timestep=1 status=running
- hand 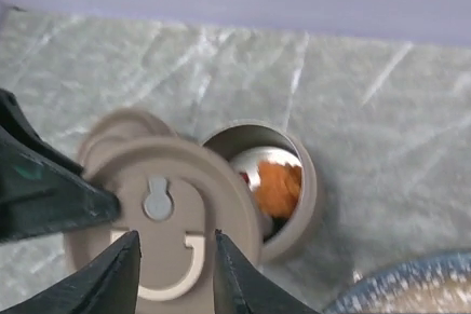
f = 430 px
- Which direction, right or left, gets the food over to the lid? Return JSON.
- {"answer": "left"}
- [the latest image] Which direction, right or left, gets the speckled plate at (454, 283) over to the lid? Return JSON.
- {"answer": "left"}
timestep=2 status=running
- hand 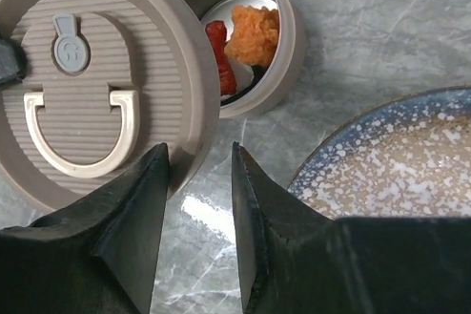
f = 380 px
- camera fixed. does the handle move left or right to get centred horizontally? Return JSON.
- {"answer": "right"}
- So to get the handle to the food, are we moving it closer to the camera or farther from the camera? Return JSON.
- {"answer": "farther"}
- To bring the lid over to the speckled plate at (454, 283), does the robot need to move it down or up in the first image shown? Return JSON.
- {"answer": "down"}
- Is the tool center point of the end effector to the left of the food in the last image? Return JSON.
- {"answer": true}
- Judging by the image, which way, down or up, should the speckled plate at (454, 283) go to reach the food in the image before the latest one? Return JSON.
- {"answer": "up"}
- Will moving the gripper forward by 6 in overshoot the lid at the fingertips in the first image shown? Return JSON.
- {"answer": true}
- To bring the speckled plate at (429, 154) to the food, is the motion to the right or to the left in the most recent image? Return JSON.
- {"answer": "left"}
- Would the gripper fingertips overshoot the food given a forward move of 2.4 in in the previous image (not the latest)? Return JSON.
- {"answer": false}
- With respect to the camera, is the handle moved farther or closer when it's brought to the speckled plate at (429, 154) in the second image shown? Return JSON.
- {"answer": "farther"}
